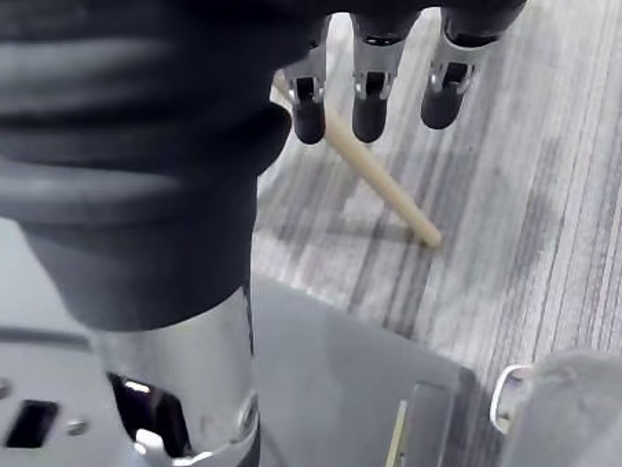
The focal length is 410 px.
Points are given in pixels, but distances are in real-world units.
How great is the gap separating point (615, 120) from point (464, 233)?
0.23 meters

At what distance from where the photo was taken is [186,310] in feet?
0.20

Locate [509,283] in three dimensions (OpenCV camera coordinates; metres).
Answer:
(0.243, 0.060, 0.508)

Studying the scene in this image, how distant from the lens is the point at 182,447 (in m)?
0.08

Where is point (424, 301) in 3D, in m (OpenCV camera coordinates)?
(0.149, 0.087, 0.546)

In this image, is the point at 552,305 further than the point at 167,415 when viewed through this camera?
Yes

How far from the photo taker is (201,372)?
6.9 cm

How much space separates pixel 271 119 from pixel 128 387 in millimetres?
49

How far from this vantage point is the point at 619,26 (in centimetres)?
53.2

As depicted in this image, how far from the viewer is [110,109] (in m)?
0.04

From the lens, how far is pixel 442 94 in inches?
6.34

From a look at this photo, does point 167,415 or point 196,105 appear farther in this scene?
point 167,415

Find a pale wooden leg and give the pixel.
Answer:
(387,192)

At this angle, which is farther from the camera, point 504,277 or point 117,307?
point 504,277

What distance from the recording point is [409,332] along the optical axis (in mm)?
546

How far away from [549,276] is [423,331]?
0.16m

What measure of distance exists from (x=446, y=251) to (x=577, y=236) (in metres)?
0.15

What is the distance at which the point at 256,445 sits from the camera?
0.302 feet
